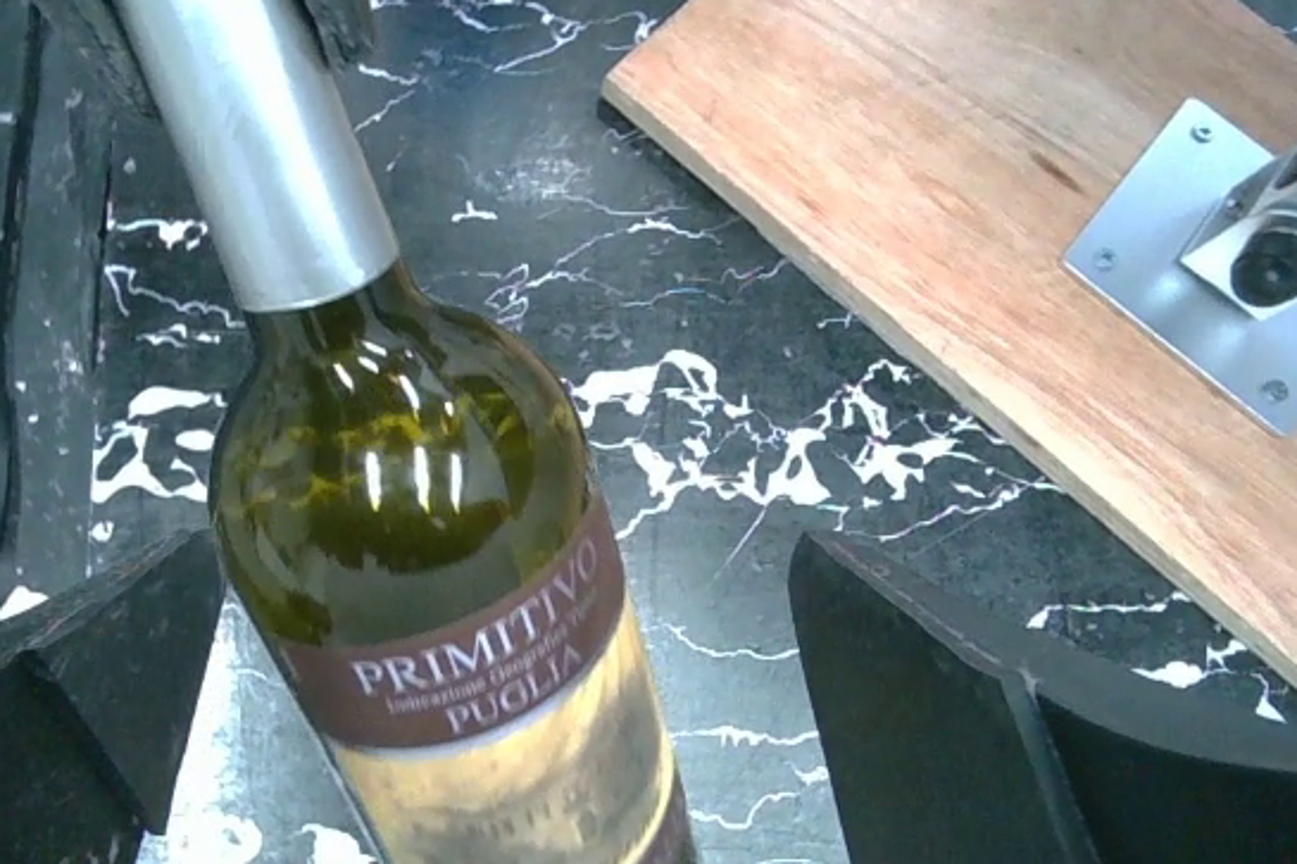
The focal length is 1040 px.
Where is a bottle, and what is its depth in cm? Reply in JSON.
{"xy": [408, 508], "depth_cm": 16.5}
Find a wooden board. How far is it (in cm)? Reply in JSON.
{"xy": [912, 84], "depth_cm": 39.7}
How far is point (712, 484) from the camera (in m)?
0.359
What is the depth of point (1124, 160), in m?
0.395
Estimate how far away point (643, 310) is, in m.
0.376
